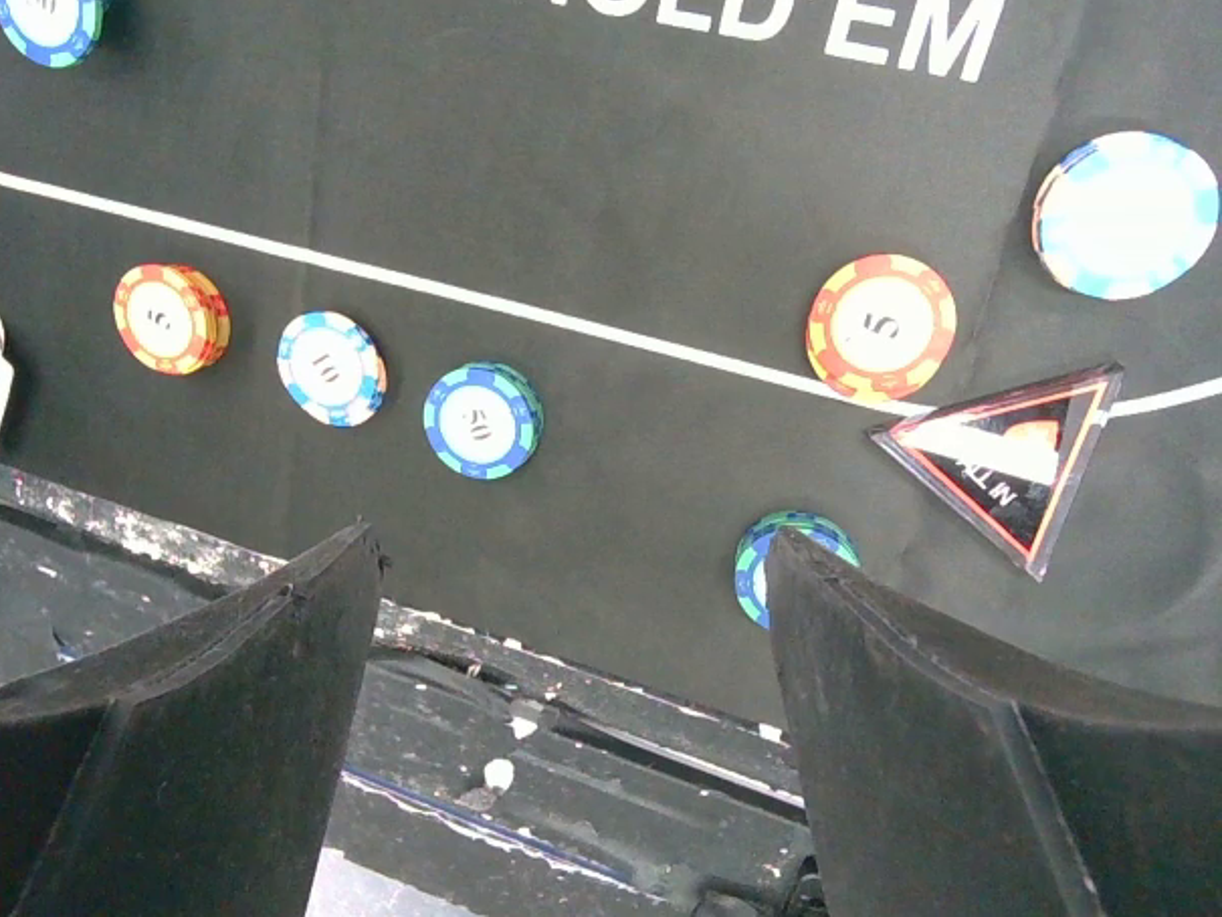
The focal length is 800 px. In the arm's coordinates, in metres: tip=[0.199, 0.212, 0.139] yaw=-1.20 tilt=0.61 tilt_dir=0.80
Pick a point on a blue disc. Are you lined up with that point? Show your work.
Blue disc: at (483, 417)
Spot straight below the gripper: (676, 387)
Error right in the image ≈ -0.063 m
Error up in the image ≈ -0.011 m
Image right, in the arm's axes = (cos(yaw), sin(yaw)) = (cos(-1.20), sin(-1.20)) = (0.362, -0.932)
Image up, in the arm's axes = (-sin(yaw), cos(yaw)) = (0.932, 0.362)
Move = error right × image right + error up × image up = -0.063 × (0.362, -0.932) + (-0.011) × (0.932, 0.362) = (-0.033, 0.055) m
New position = tip + move = (0.199, 0.212) + (-0.033, 0.055) = (0.166, 0.267) m
Distance to move = √((-0.033)² + 0.055²) = 0.064 m
Lined up (within 0.02 m)? 0.064 ≥ 0.02, so no
